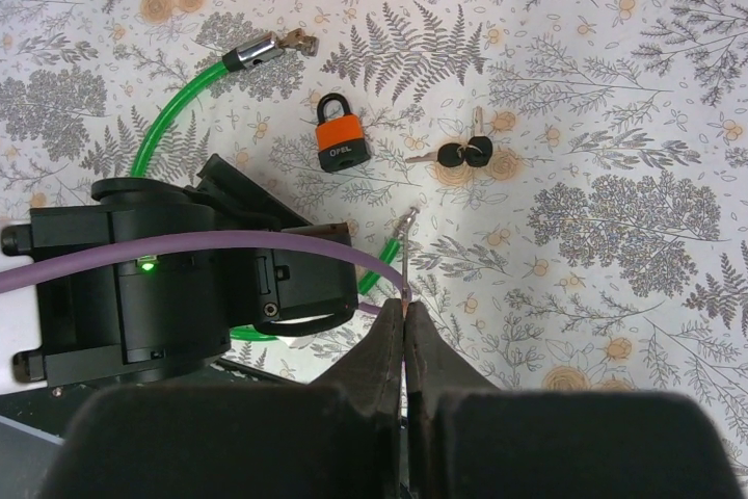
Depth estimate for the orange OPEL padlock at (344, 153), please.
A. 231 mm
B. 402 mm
B
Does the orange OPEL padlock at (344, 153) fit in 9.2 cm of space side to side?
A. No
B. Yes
B
